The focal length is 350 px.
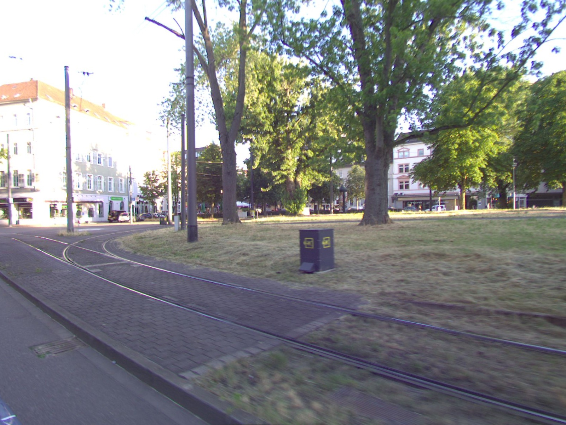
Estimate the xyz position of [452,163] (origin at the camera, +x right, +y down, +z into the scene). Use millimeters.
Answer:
(18816, -5299, 40835)

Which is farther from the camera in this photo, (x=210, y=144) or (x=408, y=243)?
(x=210, y=144)

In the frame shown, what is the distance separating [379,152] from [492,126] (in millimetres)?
4073

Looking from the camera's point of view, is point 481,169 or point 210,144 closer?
point 481,169

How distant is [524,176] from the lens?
2005 inches

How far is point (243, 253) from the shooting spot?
32.1 feet

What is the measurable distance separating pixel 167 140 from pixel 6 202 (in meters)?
24.3

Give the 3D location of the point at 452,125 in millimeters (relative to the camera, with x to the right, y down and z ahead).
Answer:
(6470, -3244, 14001)

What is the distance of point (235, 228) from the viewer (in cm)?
1628

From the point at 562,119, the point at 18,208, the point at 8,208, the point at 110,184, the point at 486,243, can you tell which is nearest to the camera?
the point at 486,243

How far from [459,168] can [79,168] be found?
175 feet

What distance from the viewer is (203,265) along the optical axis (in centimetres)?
922

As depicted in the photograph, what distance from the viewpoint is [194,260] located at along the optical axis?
32.3 ft

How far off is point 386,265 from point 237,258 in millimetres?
4077

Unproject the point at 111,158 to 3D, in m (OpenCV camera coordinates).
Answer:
(-31.45, -9.52, 62.52)

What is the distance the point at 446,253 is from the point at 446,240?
7.91 feet

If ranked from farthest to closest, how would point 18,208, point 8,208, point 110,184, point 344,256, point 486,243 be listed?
point 110,184
point 18,208
point 8,208
point 486,243
point 344,256

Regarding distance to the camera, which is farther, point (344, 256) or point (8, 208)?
point (8, 208)

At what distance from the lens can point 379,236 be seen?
11.8 metres

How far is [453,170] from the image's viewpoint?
37.6m

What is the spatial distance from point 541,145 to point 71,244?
45956 millimetres

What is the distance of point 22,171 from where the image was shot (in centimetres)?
4734

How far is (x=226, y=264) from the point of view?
29.9 ft
